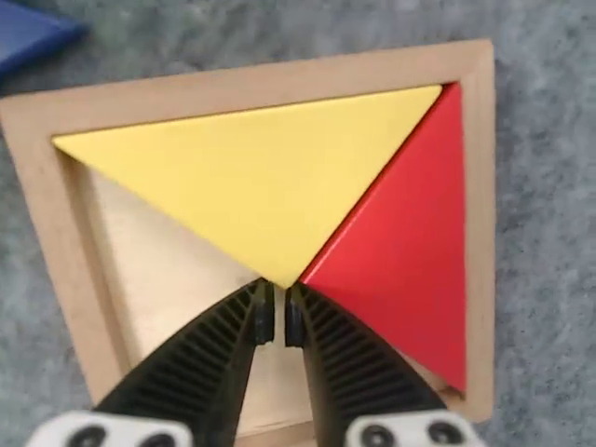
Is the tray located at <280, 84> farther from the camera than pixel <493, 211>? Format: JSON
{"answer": false}
